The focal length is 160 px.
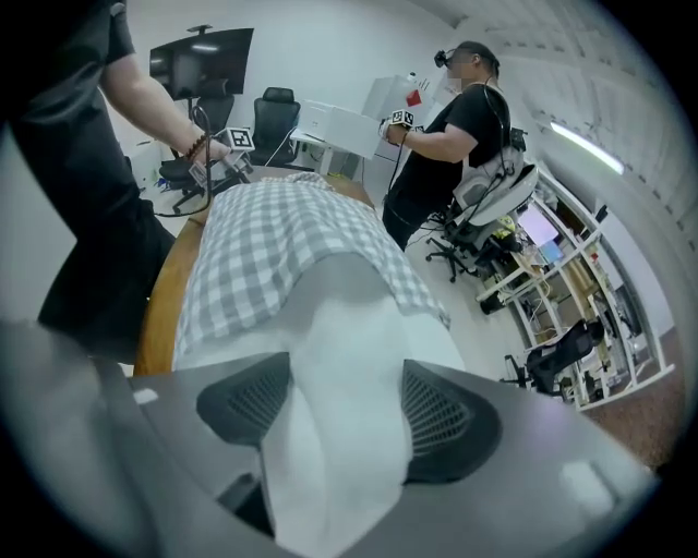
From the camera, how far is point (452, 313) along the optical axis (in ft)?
5.58

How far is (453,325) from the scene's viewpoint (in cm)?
160.7
